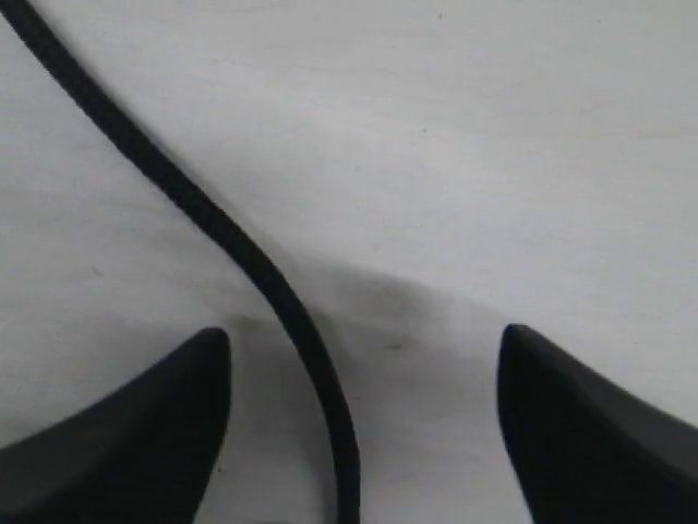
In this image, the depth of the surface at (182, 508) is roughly 9.3 centimeters.
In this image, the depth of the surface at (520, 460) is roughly 10.7 centimeters.
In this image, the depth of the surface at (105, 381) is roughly 13.9 centimeters.
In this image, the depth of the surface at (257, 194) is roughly 14.2 centimeters.
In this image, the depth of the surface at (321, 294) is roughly 14.8 centimeters.
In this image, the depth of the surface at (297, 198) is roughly 14.4 centimeters.
